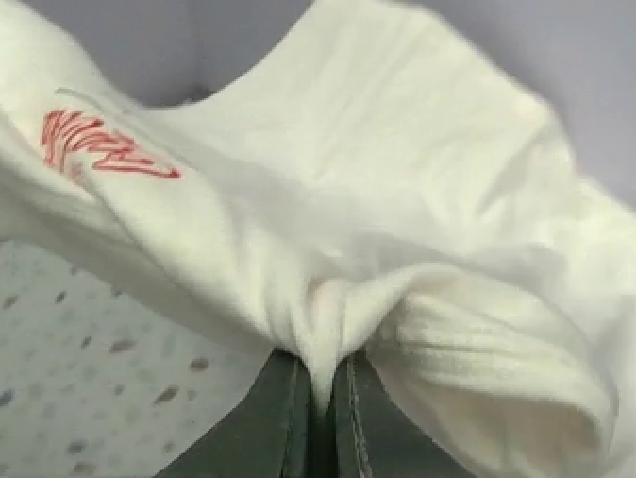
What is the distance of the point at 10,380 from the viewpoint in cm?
69.5

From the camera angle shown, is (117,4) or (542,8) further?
(117,4)

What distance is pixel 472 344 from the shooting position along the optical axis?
154 mm

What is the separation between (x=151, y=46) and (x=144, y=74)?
0.126ft

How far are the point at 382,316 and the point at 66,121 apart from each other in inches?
3.53

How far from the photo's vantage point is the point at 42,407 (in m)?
0.677

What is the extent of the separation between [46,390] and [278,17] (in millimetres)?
459

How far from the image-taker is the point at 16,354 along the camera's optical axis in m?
0.715

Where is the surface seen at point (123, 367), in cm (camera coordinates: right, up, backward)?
(-18.6, -12.3, -71.0)

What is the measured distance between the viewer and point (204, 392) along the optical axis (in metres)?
0.697

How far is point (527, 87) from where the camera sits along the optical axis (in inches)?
24.39

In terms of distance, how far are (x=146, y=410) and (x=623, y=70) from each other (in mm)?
495

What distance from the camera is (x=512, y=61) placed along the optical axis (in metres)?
0.619

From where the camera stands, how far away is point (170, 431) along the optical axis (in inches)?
26.29

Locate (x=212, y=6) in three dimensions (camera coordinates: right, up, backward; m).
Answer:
(-0.128, 0.282, -0.915)
